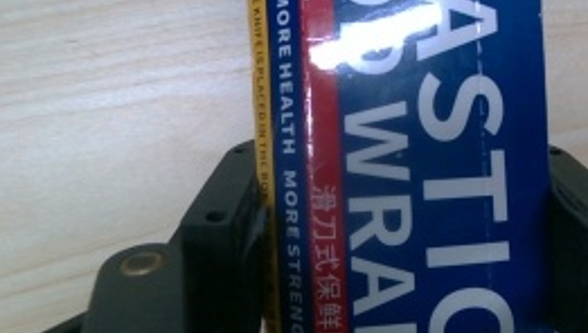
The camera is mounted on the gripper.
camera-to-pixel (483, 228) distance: 7.2 centimeters.
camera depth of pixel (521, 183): 7.3 centimeters.
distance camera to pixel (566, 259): 7.0 centimeters.
